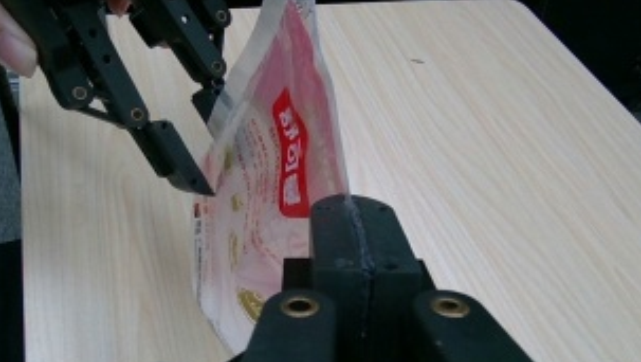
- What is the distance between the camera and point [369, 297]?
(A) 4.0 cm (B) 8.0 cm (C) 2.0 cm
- B
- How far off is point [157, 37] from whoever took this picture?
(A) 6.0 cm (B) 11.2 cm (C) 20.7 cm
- C
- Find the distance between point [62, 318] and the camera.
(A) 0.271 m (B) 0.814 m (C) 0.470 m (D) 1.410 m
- A
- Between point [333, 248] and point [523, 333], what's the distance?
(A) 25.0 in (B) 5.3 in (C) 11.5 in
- C
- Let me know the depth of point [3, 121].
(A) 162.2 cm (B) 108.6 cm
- B
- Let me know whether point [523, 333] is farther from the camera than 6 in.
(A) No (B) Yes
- B
